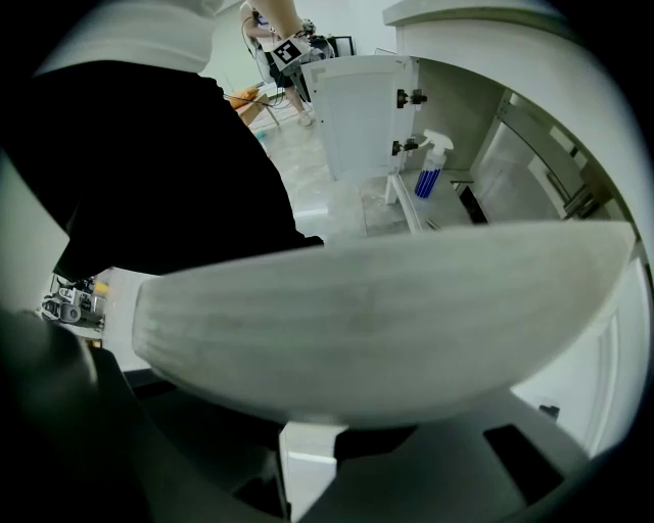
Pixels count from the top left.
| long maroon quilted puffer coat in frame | Nope. |
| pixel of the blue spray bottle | (428, 172) |
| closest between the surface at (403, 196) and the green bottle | No green bottle visible. |
